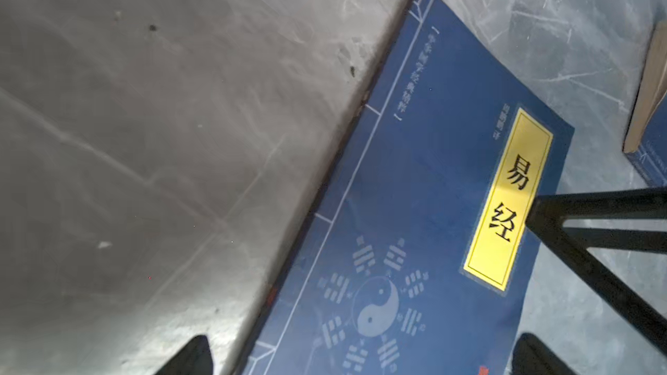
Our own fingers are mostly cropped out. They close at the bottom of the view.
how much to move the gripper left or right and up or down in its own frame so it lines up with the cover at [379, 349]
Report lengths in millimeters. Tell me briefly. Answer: Go 8 mm right and 55 mm down.
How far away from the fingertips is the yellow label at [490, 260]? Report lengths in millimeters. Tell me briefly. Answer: 113 mm away.
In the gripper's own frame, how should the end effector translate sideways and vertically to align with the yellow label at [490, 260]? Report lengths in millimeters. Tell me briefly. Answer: Move 68 mm right and 42 mm down.
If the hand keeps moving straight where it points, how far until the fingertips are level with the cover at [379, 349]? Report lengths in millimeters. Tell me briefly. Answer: Around 42 mm to go.
